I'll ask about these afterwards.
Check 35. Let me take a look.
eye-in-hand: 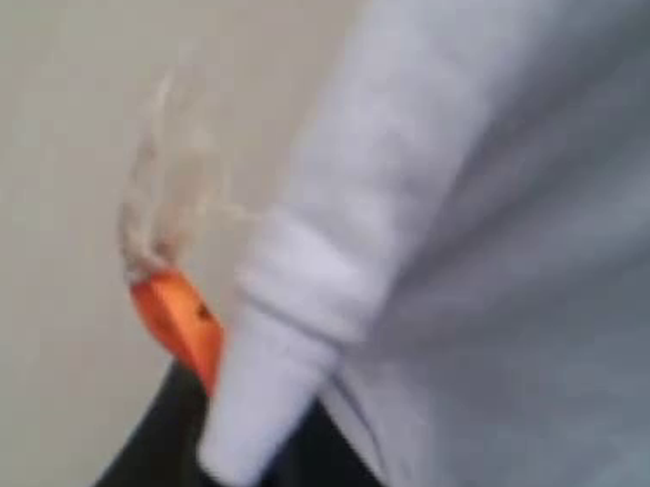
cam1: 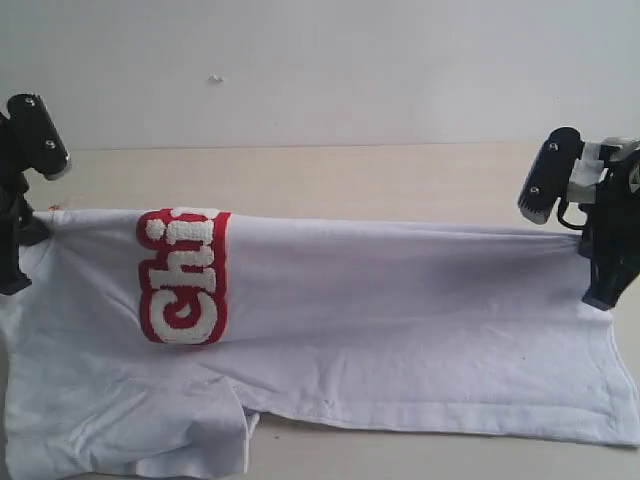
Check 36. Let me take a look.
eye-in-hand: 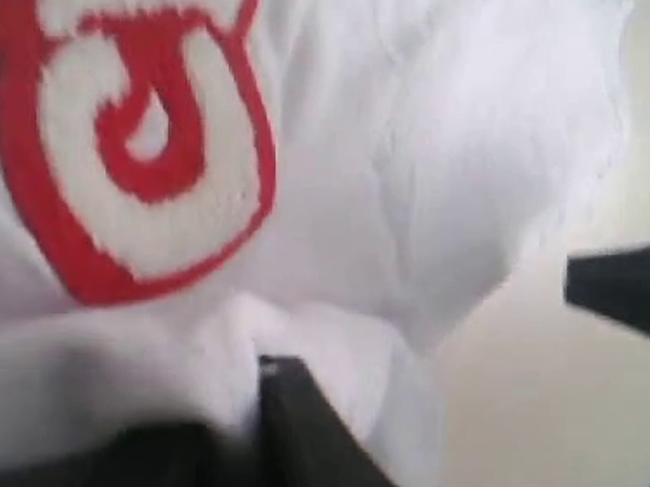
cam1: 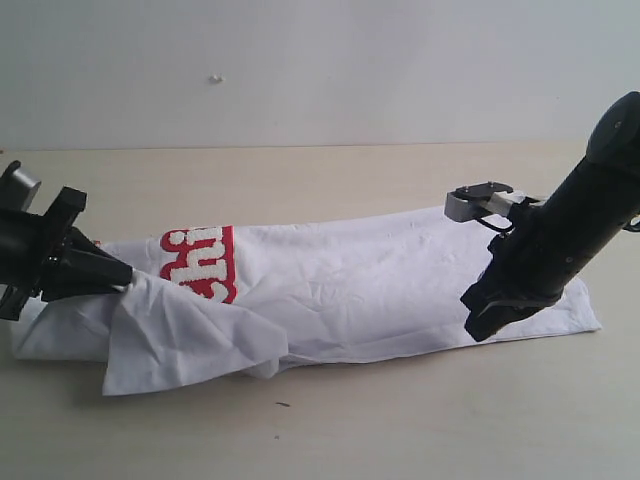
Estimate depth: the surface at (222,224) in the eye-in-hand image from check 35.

around 25.7 centimetres

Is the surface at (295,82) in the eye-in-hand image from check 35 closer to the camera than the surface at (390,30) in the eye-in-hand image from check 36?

yes

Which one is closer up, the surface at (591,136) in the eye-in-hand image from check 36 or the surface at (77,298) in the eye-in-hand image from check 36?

the surface at (77,298) in the eye-in-hand image from check 36

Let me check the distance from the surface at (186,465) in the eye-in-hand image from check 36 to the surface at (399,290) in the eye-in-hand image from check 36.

around 26.4 centimetres

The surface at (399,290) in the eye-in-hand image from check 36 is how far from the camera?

around 34.8 centimetres

